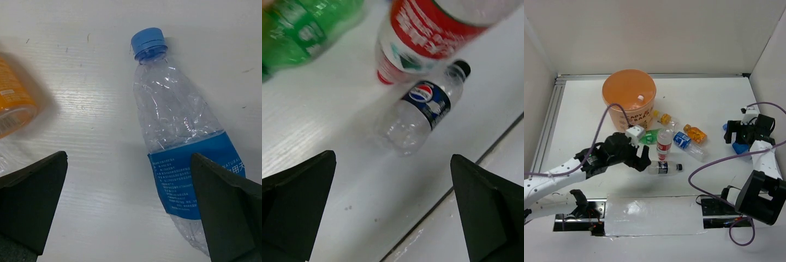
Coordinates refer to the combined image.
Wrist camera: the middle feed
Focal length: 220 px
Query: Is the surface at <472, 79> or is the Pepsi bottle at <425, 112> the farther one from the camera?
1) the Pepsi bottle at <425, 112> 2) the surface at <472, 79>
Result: 2) the surface at <472, 79>
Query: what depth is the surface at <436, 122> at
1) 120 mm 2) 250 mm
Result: 2) 250 mm
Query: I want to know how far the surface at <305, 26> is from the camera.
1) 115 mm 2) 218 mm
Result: 2) 218 mm
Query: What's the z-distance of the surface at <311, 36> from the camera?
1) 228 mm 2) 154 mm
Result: 1) 228 mm
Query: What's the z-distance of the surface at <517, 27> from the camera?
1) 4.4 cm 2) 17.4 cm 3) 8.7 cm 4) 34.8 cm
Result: 4) 34.8 cm
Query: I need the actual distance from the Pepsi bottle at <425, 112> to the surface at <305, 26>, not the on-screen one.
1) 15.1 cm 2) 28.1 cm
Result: 1) 15.1 cm
